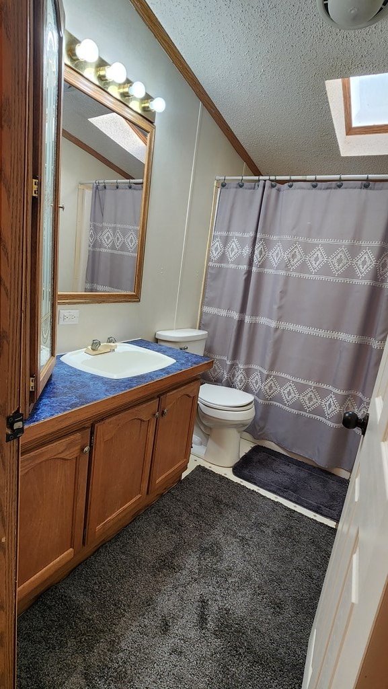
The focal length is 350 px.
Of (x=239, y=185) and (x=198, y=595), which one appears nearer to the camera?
(x=198, y=595)

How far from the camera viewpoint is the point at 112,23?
1.57m

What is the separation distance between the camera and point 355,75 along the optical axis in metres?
1.78

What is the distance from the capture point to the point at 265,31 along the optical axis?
1.63 meters

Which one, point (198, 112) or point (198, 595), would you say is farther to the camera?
point (198, 112)

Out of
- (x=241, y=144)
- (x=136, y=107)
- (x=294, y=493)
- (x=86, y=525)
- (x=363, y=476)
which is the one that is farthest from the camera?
(x=241, y=144)

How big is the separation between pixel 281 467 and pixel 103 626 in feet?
5.01

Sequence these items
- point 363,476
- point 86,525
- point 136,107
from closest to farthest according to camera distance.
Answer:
point 363,476 < point 86,525 < point 136,107

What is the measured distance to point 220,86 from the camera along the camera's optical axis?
2076mm

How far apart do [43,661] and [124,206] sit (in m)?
1.91

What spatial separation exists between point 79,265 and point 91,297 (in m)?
0.17

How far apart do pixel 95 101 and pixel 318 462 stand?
2.51m

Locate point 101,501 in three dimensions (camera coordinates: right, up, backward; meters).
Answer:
(-0.38, -0.64, -1.42)

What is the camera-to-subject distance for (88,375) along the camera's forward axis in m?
1.42

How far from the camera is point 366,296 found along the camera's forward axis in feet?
7.14

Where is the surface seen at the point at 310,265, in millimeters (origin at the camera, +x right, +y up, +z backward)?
(782, 531, -2340)

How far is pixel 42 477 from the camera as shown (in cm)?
112

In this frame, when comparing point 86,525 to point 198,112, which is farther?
point 198,112

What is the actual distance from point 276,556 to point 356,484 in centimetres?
95

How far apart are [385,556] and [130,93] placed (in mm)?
2034

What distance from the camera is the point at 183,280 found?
8.14 ft

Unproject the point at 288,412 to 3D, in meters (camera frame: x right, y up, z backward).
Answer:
(0.69, -0.50, -2.53)

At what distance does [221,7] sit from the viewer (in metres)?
1.56
